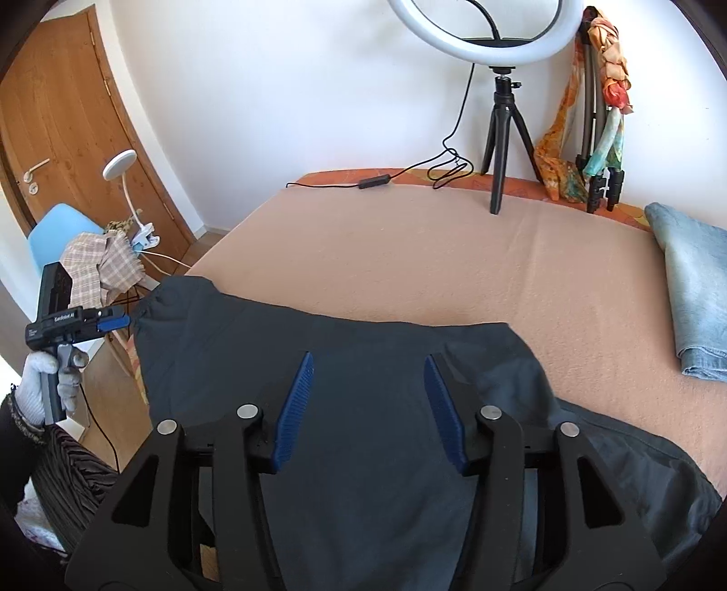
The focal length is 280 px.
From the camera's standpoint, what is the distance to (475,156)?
447 millimetres

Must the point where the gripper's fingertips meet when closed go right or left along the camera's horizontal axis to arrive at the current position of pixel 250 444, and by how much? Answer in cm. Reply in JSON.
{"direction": "left", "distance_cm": 3.3}

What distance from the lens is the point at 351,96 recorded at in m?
0.48

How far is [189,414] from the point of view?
0.839ft

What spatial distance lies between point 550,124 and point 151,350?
2.440 feet

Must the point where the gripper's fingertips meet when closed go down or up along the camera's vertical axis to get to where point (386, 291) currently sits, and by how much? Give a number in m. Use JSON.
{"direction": "up", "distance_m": 0.035}

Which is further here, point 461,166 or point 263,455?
point 461,166

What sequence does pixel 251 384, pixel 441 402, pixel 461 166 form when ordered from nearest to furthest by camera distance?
1. pixel 441 402
2. pixel 251 384
3. pixel 461 166

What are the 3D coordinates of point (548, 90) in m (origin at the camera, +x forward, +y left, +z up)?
(0.281, -0.281, 0.307)

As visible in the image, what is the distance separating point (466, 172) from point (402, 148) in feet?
0.46

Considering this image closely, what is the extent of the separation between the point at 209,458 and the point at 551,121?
532 millimetres

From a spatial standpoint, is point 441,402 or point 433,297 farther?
point 433,297

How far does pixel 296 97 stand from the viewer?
0.54 m

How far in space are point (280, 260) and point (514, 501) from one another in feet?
1.42

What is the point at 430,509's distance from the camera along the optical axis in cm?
15.1

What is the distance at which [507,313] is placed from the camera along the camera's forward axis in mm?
256

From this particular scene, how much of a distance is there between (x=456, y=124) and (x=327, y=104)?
0.29 meters

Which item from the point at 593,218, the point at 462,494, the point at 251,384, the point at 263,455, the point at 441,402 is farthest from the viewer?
the point at 593,218

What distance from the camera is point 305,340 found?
0.951 feet

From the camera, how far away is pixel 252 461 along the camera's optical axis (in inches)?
2.44

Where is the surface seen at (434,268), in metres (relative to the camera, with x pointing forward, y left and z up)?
(0.327, -0.081, 0.025)

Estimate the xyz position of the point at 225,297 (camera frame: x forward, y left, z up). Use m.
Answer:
(0.385, 0.210, -0.011)

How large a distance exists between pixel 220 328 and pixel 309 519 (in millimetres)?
268

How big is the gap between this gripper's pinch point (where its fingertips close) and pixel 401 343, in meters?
0.12

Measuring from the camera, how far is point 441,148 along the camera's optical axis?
471 millimetres

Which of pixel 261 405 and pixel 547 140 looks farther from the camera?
pixel 547 140

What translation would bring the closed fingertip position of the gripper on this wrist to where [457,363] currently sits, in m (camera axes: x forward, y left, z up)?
(0.081, -0.072, -0.021)
